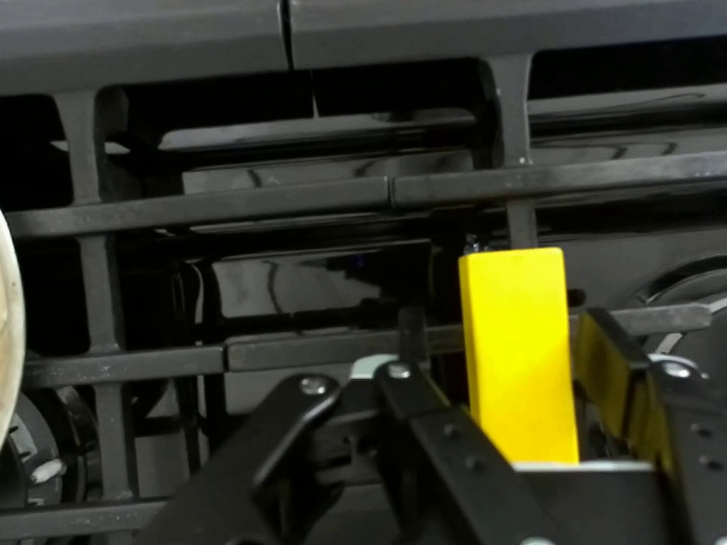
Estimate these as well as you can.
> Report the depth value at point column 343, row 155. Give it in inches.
Close to 8.9 inches.
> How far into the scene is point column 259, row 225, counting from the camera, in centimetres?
Point column 259, row 225 sits about 23.0 centimetres away.
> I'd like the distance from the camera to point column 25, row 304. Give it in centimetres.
18.6 centimetres or so.
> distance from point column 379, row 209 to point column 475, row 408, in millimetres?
About 72 millimetres.
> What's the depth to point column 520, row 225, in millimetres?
Somewhere near 187 millimetres.
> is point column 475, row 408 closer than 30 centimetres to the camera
yes
